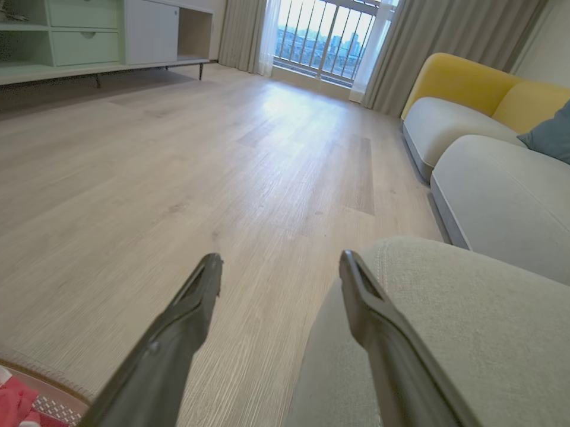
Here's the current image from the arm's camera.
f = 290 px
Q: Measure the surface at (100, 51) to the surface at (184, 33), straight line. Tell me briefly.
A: ~0.93 metres
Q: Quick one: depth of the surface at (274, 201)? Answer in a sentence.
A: The camera is 1.09 metres from the surface at (274, 201).
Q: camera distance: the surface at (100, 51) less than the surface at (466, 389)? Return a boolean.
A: False
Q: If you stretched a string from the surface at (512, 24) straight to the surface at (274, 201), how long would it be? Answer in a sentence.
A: They're about 3.49 metres apart.
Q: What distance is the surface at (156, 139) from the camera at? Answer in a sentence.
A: It's 1.30 metres away.
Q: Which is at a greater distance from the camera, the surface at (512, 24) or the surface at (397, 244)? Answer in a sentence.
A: The surface at (512, 24) is deeper.
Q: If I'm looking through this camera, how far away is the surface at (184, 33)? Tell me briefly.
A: About 2.10 metres.
